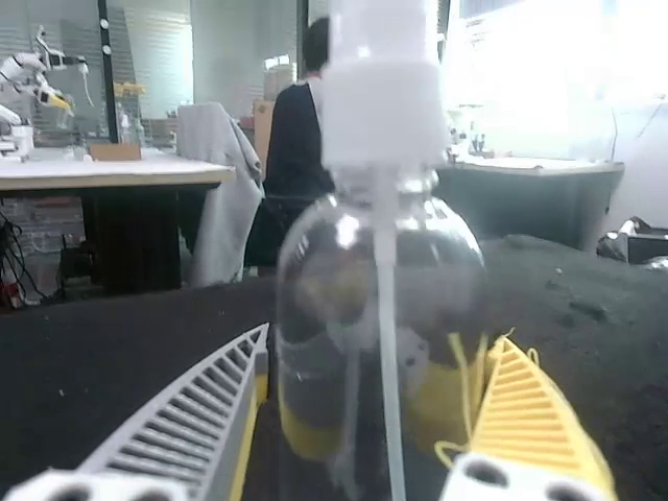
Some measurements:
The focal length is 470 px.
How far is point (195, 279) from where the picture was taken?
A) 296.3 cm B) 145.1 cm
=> B) 145.1 cm
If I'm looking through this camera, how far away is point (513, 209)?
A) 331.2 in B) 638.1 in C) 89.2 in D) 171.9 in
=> C) 89.2 in
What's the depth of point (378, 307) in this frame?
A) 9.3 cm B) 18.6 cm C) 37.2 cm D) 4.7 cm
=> A) 9.3 cm
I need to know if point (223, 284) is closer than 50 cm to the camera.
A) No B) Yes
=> B) Yes
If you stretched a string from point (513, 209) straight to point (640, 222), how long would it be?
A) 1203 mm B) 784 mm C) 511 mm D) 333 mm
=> C) 511 mm
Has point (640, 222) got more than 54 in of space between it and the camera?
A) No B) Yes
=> B) Yes
